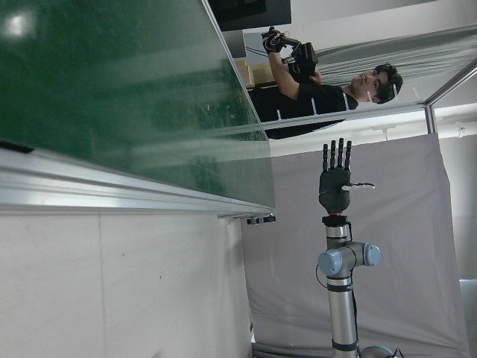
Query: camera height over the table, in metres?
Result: The camera is at 0.092 m.
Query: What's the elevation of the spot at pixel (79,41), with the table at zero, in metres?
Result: It's 0.000 m up.
